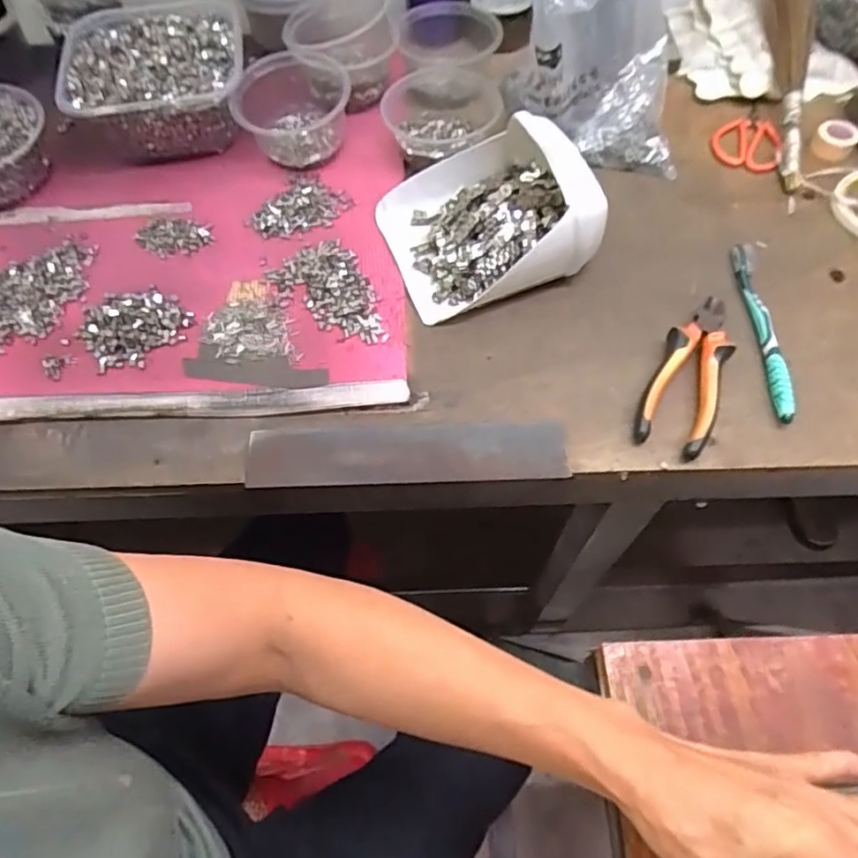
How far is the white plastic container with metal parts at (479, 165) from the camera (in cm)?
55.1
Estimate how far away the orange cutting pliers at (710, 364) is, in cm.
50.5
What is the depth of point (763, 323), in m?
0.521
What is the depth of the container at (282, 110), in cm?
61.5
